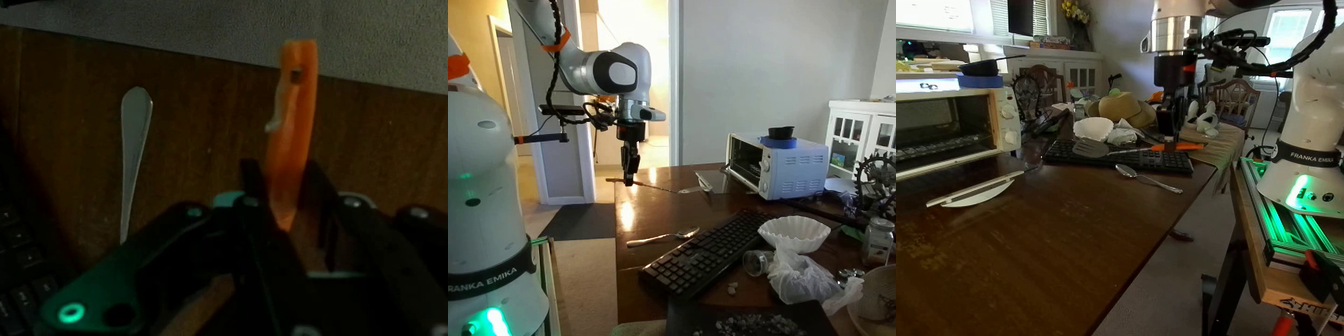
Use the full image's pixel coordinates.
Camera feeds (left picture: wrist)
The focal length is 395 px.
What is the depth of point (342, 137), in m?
0.306
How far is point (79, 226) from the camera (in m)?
0.325
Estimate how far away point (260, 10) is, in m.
1.015
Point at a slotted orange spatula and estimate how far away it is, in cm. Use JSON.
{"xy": [296, 130], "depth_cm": 15.4}
